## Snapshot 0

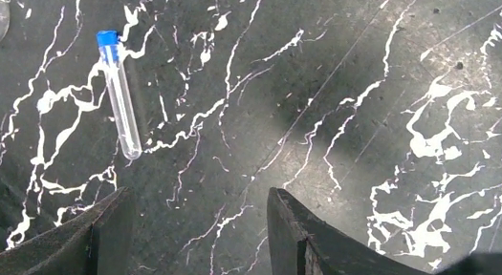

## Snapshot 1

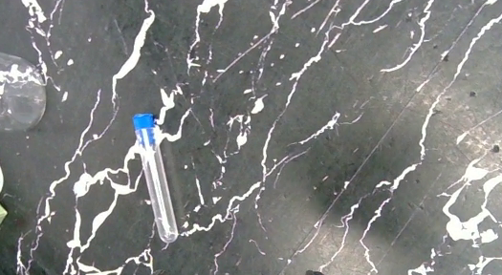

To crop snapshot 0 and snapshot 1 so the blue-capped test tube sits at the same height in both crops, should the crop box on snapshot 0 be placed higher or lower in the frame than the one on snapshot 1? higher
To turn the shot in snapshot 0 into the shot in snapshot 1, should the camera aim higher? yes
